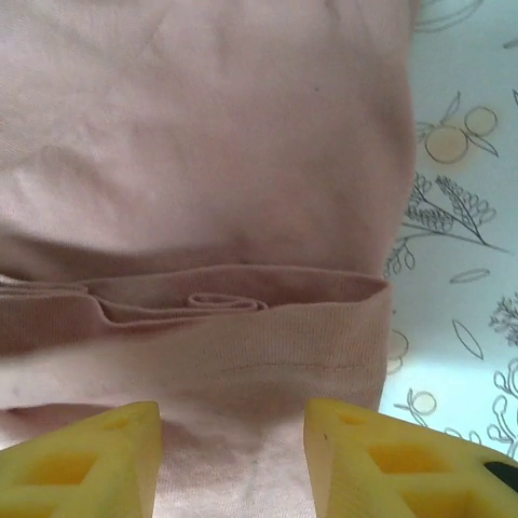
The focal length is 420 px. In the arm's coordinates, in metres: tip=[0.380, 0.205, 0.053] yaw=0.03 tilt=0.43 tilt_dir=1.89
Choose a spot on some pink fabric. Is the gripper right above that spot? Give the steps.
Pink fabric: pixel (171, 182)
Going straight down, the gripper lands at: (240, 390)
Gap right in the picture: about -0.020 m
Gap up in the picture: about 0.057 m
Picture right, in the arm's axes = (cos(yaw), sin(yaw)) = (cos(0.03), sin(0.03)) = (1.000, 0.030)
Picture up, in the arm's axes = (-sin(yaw), cos(yaw)) = (-0.030, 1.000)
Move = gap right * picture right + gap up * picture up = -0.020 * (1.000, 0.030) + 0.057 * (-0.030, 1.000) = (-0.022, 0.056) m
Goal = tip + move = (0.380, 0.205) + (-0.022, 0.056) = (0.358, 0.261) m
Distance to move = sqrt((-0.022)^2 + 0.056^2) = 0.060 m
Lined up (within 0.02 m)? 0.060 >= 0.02, so no
